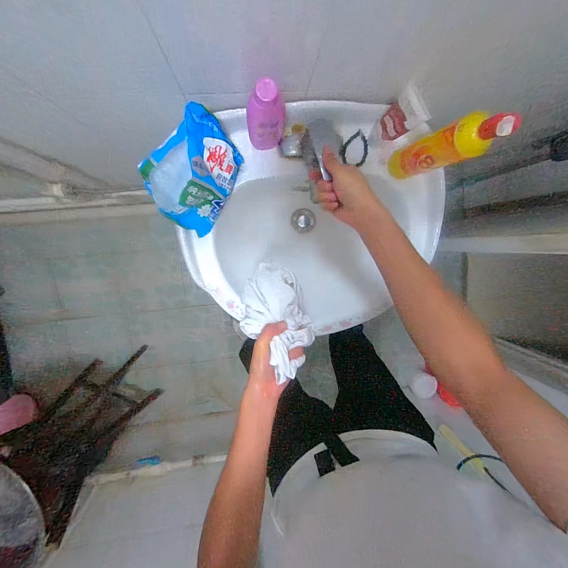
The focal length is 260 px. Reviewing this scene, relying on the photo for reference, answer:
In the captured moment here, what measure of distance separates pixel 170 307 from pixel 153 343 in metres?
0.204

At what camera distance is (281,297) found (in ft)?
1.366

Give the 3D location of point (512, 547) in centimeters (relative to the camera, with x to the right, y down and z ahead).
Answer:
(19.6, 22.5, 22.0)

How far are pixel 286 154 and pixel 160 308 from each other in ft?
3.769

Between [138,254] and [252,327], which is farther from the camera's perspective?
[138,254]

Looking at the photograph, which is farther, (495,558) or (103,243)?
(103,243)

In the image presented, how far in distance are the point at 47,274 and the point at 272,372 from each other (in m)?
1.103

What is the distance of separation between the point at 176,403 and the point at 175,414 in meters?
0.054

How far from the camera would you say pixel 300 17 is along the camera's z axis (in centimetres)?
65.6

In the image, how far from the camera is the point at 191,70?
739mm

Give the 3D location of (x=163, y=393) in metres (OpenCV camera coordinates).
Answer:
(-0.648, 0.587, 1.379)

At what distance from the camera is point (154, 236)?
1.265 m

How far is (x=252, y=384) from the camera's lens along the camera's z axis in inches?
16.02

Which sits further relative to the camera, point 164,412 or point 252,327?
point 164,412

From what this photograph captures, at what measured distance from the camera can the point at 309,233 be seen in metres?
0.692

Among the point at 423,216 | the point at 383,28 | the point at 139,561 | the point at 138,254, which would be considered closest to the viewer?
the point at 423,216

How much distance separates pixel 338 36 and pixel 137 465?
1.601 metres

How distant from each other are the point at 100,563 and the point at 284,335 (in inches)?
44.99

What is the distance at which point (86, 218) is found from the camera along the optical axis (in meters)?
1.030

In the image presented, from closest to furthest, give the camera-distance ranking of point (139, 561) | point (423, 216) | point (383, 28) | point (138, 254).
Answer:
point (423, 216) → point (383, 28) → point (139, 561) → point (138, 254)

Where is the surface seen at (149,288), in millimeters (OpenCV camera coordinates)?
(-688, 22, 1318)

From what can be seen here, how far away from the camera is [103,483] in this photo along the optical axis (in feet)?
3.135

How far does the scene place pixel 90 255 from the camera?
3.604ft
